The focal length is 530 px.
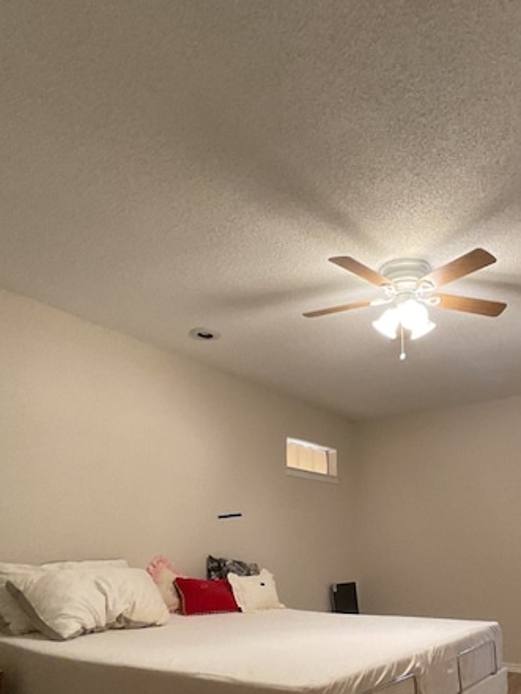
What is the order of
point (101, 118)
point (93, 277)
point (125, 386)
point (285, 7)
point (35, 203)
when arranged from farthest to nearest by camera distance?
point (125, 386) → point (93, 277) → point (35, 203) → point (101, 118) → point (285, 7)

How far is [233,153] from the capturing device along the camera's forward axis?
2.13m

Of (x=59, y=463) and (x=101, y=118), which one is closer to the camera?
(x=101, y=118)

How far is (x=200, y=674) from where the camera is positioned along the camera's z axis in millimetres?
1613

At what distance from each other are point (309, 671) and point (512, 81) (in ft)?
6.38

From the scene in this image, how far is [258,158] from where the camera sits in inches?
83.8

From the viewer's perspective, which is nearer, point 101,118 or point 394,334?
point 101,118

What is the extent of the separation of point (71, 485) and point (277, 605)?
64.9 inches

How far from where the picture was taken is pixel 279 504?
4.45 m

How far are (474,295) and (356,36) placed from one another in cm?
171

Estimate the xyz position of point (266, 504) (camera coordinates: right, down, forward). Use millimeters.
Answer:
(66, 1355, 4343)

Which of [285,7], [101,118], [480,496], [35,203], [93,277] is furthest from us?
[480,496]

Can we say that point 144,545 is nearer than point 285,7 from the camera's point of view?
No

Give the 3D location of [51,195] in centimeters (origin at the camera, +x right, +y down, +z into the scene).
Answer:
(-80, -55, 248)

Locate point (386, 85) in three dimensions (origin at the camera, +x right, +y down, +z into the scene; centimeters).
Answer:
(41, -77, 178)

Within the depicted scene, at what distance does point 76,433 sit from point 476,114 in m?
2.69

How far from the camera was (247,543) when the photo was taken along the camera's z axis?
4.09m

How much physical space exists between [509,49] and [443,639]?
2209 mm

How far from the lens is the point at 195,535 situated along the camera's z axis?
3.76 metres

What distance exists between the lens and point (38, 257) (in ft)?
9.65

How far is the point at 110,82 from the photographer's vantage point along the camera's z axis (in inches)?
75.6

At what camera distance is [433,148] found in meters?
1.98

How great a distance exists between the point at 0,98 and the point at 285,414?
3241 mm
